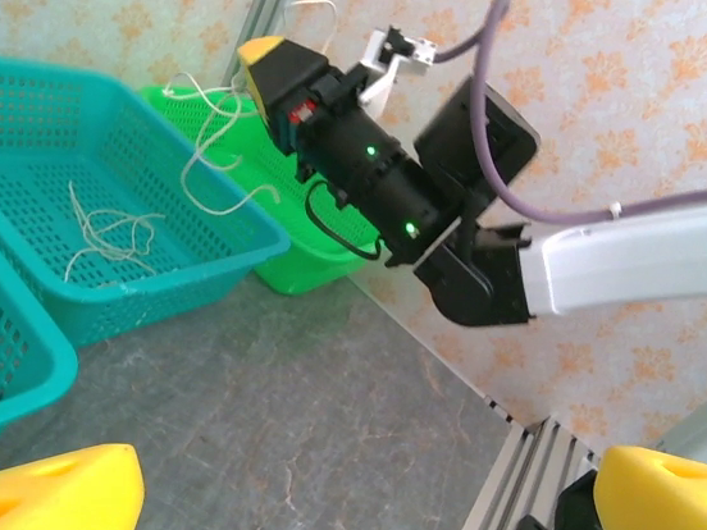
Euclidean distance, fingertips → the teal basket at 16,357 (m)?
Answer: 0.323 metres.
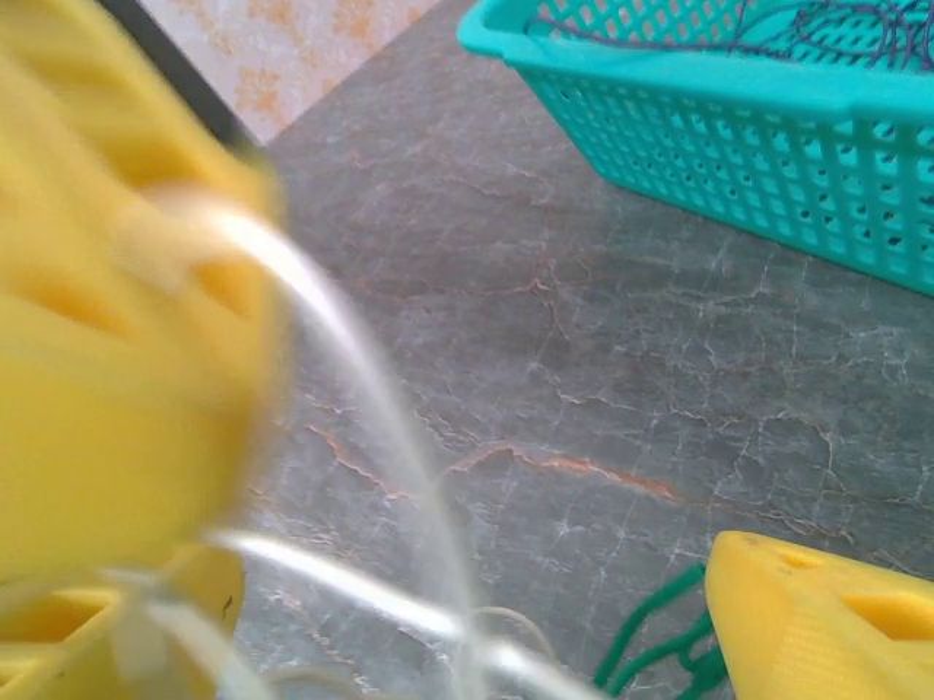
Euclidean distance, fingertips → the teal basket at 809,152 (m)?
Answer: 0.159 metres.
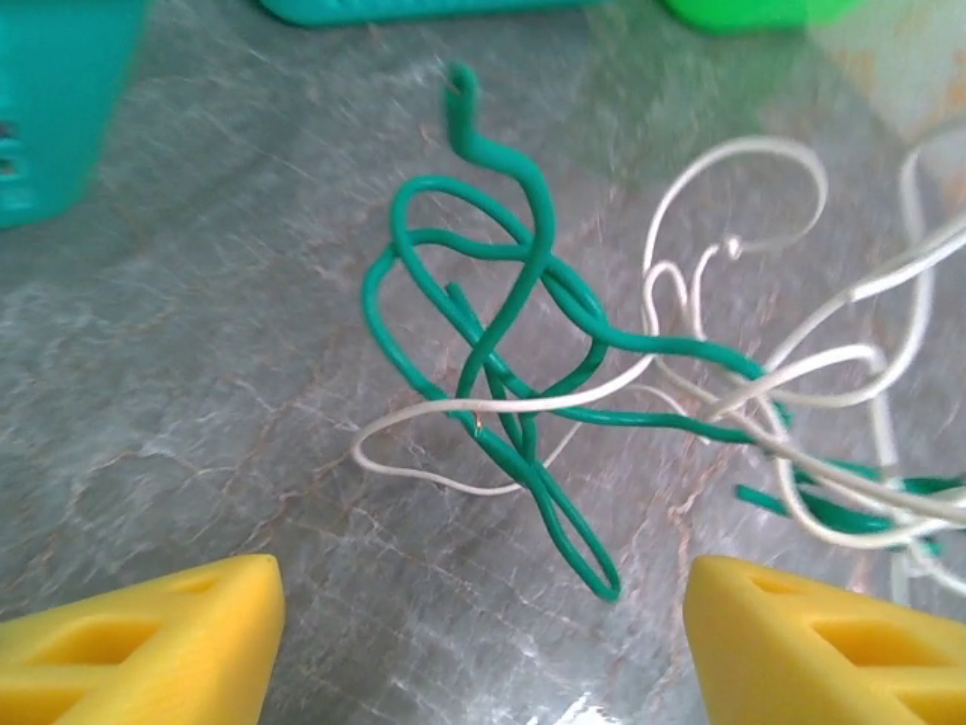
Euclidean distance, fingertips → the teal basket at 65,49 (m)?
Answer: 0.111 metres.
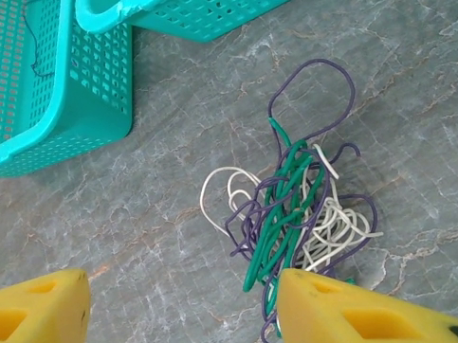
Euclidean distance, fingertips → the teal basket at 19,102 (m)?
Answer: 0.445 metres.
